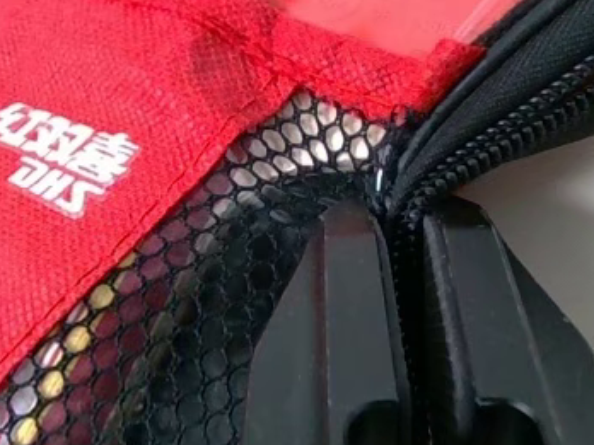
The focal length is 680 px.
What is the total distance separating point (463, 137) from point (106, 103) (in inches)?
2.54

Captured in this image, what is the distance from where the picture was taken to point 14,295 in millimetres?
109

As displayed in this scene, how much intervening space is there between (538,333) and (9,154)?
0.10 metres

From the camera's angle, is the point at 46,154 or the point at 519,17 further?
the point at 46,154

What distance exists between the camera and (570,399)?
0.06m

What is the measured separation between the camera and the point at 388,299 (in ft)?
0.23

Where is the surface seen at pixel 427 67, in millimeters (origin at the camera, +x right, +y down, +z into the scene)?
(18, -21, 89)

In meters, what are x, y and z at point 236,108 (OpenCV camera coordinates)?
(-0.010, -0.018, 0.106)

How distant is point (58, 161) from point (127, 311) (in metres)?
0.03

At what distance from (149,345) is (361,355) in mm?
47

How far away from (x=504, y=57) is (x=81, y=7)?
0.277 ft

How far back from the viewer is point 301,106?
103 mm

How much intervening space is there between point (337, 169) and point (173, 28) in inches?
1.65

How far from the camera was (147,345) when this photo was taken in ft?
0.34

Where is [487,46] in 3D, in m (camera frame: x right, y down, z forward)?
(0.024, -0.023, 0.084)

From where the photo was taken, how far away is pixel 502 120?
0.266 ft

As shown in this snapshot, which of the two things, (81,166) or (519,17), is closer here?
(519,17)

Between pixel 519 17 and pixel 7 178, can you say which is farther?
pixel 7 178

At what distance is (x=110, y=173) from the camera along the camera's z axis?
0.363 ft

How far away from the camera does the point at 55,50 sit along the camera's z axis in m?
0.13

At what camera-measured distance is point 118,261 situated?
0.343ft
